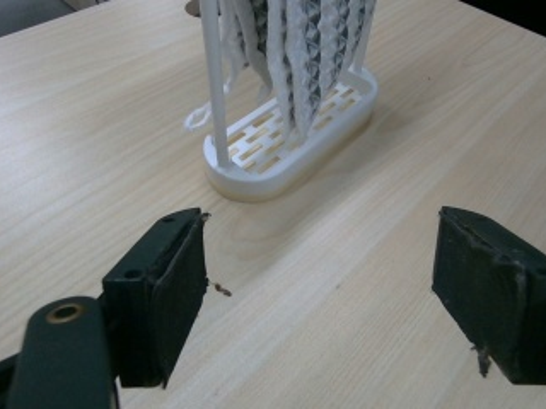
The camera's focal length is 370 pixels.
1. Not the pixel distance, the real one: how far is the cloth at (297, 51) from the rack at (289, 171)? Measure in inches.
3.4 in
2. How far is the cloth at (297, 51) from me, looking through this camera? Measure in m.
0.187 m
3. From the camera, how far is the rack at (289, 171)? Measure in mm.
253 mm
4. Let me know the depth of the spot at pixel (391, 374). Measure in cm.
19.5 cm
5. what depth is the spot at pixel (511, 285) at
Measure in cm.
6.7 cm
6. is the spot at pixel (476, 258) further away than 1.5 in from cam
Yes
